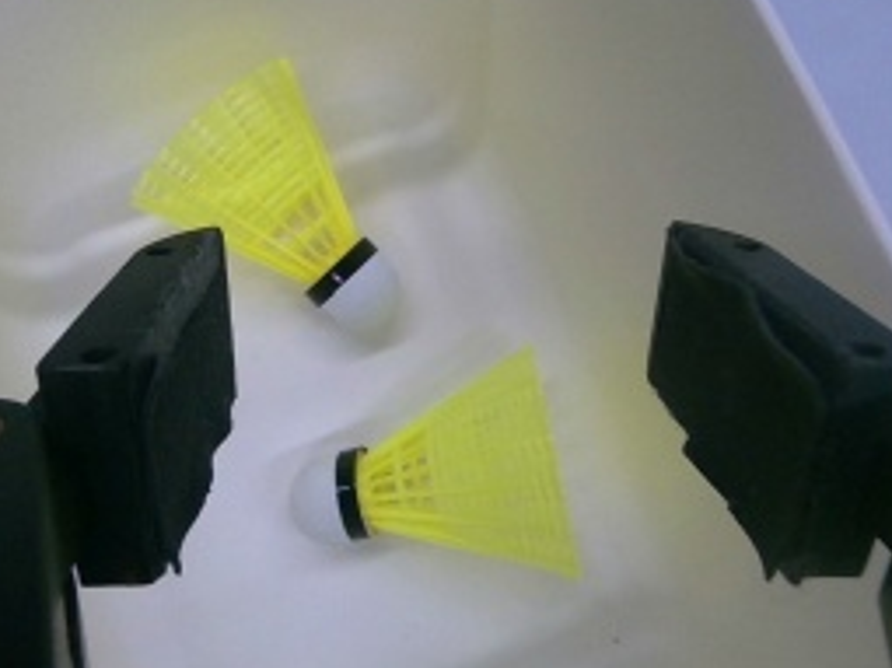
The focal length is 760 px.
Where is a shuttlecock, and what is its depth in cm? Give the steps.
Position in the image: (456, 484)
Endpoints: (294, 519), (554, 462)
Apparent size = sqrt((554 - 294)^2 + (519 - 462)^2) = 266 px
Actual size: about 7.7 cm
Depth = focal length * actual size / apparent size = 760 * 7.7 / 266 = 22.0 cm
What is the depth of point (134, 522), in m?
0.070
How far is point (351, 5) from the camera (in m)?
0.231
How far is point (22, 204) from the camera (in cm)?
24.8
